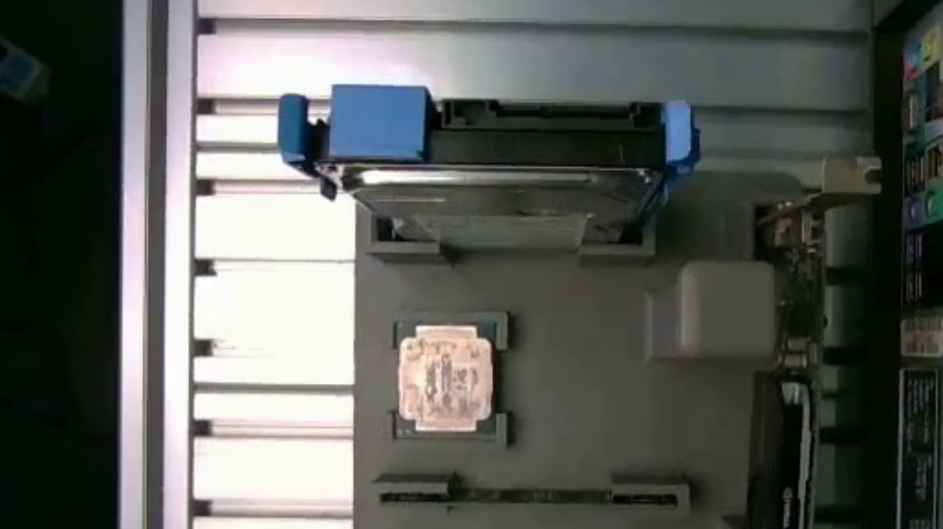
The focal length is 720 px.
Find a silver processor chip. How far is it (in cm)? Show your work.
Pixel: (445, 363)
Edge pixels: (445, 326), (445, 431)
Size in the image = 431 - 326 = 105 px
True size ≈ 4.9 cm
Depth = focal length * true size / size in the image = 720 * 4.9 / 105 = 33.6 cm
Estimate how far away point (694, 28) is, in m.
0.36
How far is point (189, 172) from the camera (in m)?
0.36
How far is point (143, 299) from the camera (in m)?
0.36
